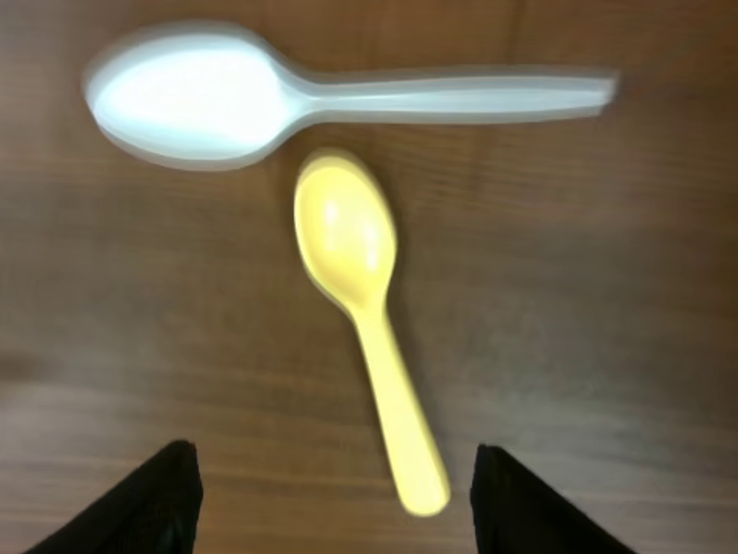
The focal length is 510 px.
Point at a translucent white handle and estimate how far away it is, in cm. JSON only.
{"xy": [462, 99], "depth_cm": 17.3}
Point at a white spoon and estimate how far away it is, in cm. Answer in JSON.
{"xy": [202, 99], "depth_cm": 16.0}
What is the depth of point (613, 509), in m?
0.233
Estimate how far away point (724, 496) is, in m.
0.233
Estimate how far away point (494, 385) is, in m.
0.209
